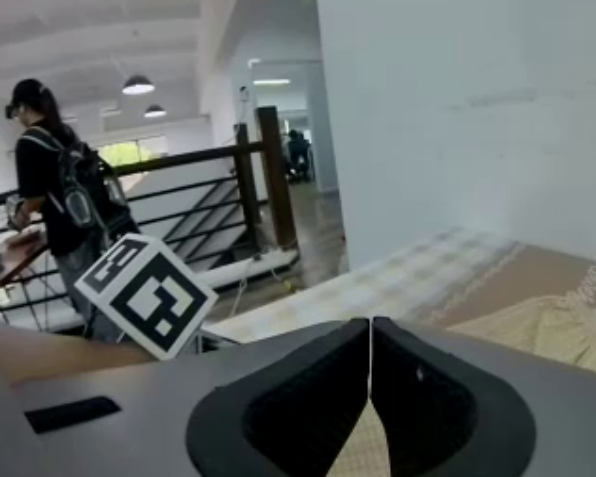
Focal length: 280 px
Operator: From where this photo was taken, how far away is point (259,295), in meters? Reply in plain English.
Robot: The camera is 2.15 m from point (259,295).
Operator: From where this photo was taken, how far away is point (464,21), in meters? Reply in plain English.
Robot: The camera is 0.39 m from point (464,21).
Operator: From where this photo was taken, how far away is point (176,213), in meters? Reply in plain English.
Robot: The camera is 2.88 m from point (176,213).
